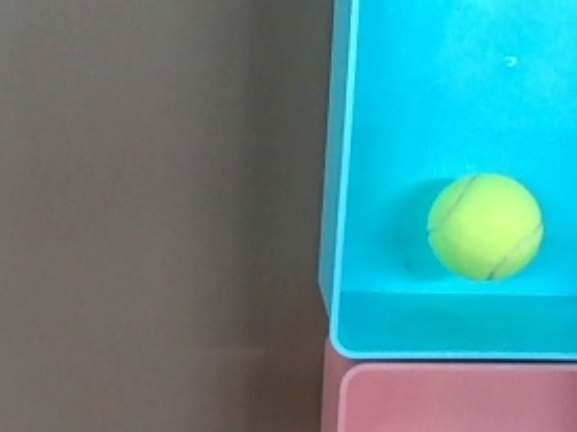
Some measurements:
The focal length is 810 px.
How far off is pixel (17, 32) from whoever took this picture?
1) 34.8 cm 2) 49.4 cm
2
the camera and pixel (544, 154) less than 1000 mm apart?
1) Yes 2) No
1
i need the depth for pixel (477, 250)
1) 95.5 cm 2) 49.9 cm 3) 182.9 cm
2
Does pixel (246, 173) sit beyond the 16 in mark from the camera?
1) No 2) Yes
2
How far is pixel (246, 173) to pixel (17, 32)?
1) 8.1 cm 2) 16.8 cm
2
